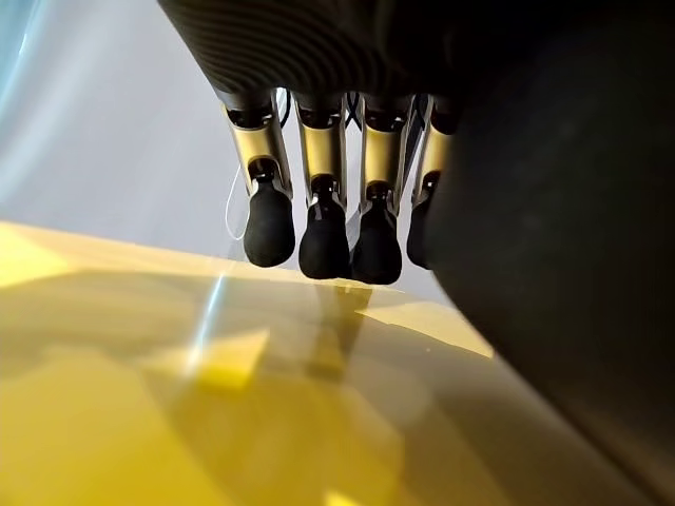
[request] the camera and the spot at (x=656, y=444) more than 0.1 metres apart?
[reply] No
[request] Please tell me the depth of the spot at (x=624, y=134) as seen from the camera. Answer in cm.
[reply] I'd estimate 4.8 centimetres.
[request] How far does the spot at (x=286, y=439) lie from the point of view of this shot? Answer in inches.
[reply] About 3.6 inches from the camera.
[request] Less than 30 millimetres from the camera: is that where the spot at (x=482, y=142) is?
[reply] No
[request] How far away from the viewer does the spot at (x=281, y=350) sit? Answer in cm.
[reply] About 14.5 centimetres from the camera.
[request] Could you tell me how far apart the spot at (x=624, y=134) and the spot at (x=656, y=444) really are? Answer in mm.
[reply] Best guess: 49 millimetres.
